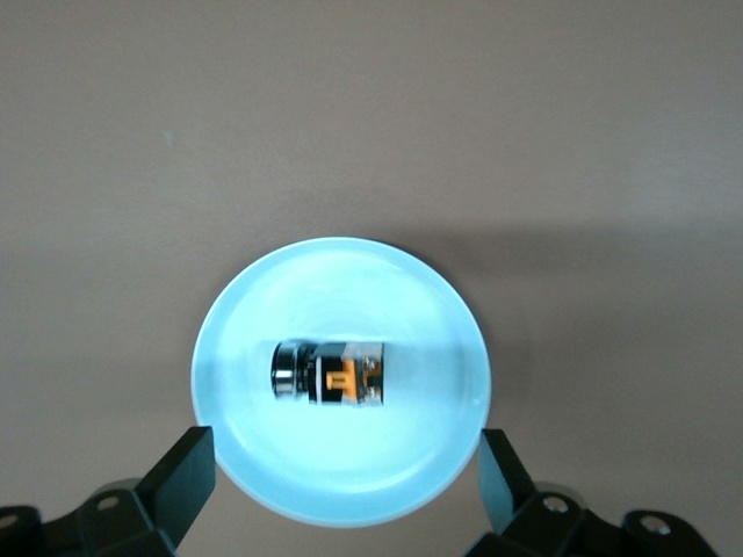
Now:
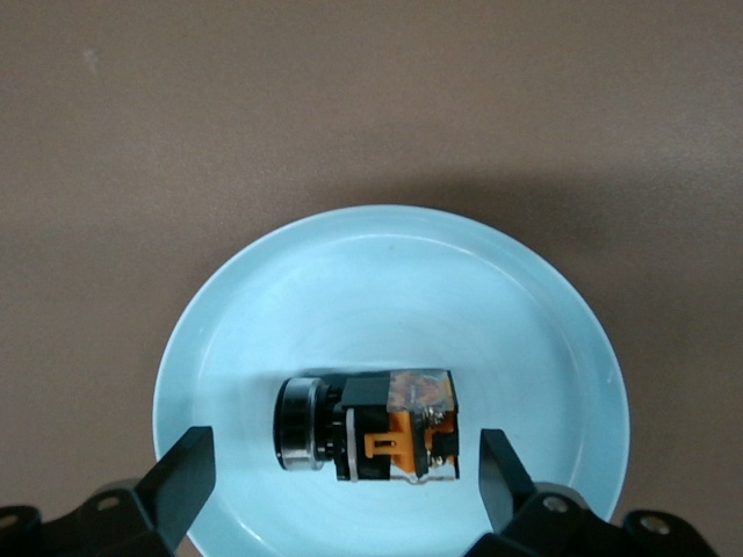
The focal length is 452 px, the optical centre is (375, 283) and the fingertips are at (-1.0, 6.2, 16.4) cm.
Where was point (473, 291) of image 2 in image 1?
[400, 293]
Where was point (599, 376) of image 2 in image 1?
[474, 350]
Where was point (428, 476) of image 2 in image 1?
[364, 402]
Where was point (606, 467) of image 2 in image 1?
[479, 405]
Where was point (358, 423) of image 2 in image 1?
[323, 366]
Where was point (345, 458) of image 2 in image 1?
[314, 388]
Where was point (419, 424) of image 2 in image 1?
[360, 368]
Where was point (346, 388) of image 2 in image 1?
[317, 348]
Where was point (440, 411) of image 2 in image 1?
[373, 361]
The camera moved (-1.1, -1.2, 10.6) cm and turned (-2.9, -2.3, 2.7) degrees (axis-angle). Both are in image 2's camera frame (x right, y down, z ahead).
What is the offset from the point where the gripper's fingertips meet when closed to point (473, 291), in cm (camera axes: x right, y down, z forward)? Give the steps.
Match in image 1: (400, 293)
Lens distortion: small
Corrected for the turn = (400, 293) rotated by (2.9, 2.3, -2.7) degrees = (418, 268)
Disparity in x = 418 - 473 = -55 px
Pixels from centre = 418 - 375 = 43 px
Depth = (focal length · move right - pixels from centre · move ahead) / disparity = (452 · (-1.1) - 43 · 10.6) / (-55) = (-497.2 - 455.8) / (-55) = -953 / (-55) = 17.3 cm
Right of the camera = (x - centre x) · depth / focal length = (473 - 375) · 17.3 / 452 = 3.8 cm
Down from the camera = (y - centre y) · depth / focal length = (291 - 283) · 17.3 / 452 = 0.3 cm
From the fingertips = (right, down, depth) - fingertips = (3.8, 0.3, 17.3) - (-1.0, 6.2, 16.4) = (4.8, -5.9, 0.9) cm
Between the fingers? no
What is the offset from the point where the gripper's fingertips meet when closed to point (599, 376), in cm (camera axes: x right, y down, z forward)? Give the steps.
Match in image 1: (474, 350)
Lens distortion: small
Corrected for the turn = (474, 350) rotated by (2.9, 2.3, -2.7) degrees = (495, 322)
Disparity in x = 495 - 599 = -104 px
Pixels from centre = 495 - 375 = 120 px
Depth = (focal length · move right - pixels from centre · move ahead) / disparity = (452 · (-1.1) - 120 · 10.6) / (-104) = (-497.2 - 1272) / (-104) = -1769.2 / (-104) = 17.0 cm
Right of the camera = (x - centre x) · depth / focal length = (599 - 375) · 17.0 / 452 = 8.4 cm
Down from the camera = (y - centre y) · depth / focal length = (376 - 283) · 17.0 / 452 = 3.5 cm
From the fingertips = (right, down, depth) - fingertips = (8.4, 3.5, 17.0) - (-1.0, 6.2, 16.4) = (9.4, -2.7, 0.6) cm
Between the fingers? no
